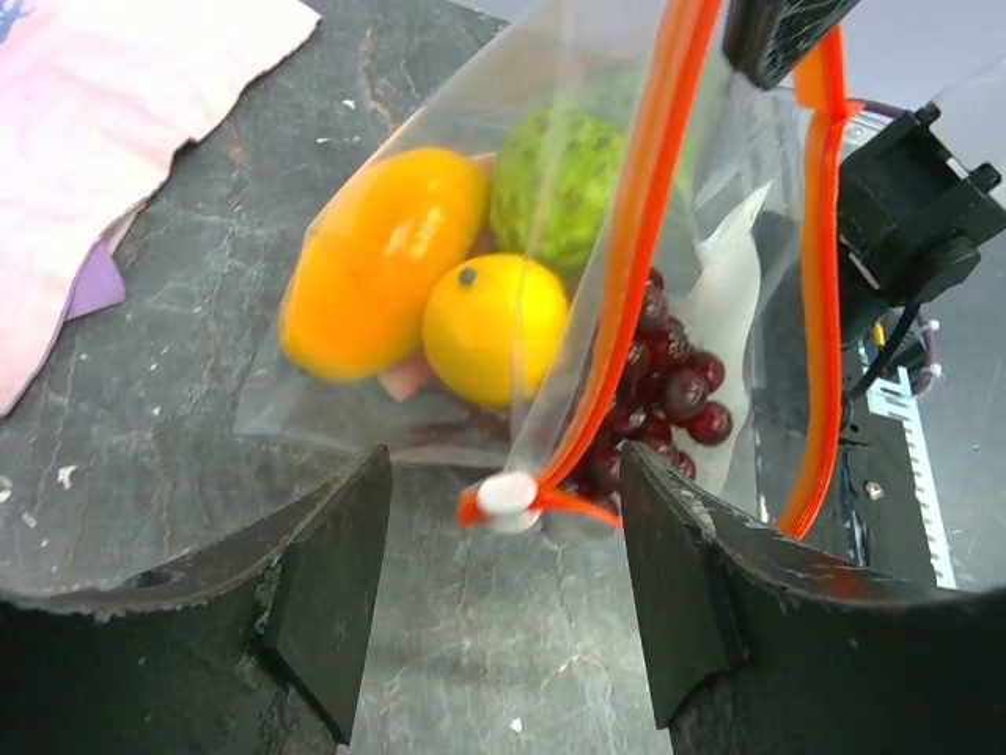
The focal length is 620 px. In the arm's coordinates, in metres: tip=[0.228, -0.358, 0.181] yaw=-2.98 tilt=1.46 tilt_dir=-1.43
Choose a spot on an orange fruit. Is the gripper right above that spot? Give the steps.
Orange fruit: at (403, 220)
Going straight down, the gripper lands at: (489, 486)
Offset right in the image ≈ -0.033 m
Offset up in the image ≈ 0.128 m
Image right, in the arm's axes = (cos(yaw), sin(yaw)) = (cos(-2.98), sin(-2.98)) = (-0.987, -0.161)
Image up, in the arm's axes = (-sin(yaw), cos(yaw)) = (0.161, -0.987)
Move = offset right × image right + offset up × image up = -0.033 × (-0.987, -0.161) + 0.128 × (0.161, -0.987) = (0.053, -0.121) m
Target = tip + move = (0.228, -0.358) + (0.053, -0.121) = (0.281, -0.479) m
Length of the move = √(0.053² + (-0.121)²) = 0.132 m
Lined up (within 0.02 m)? 0.132 ≥ 0.02, so no
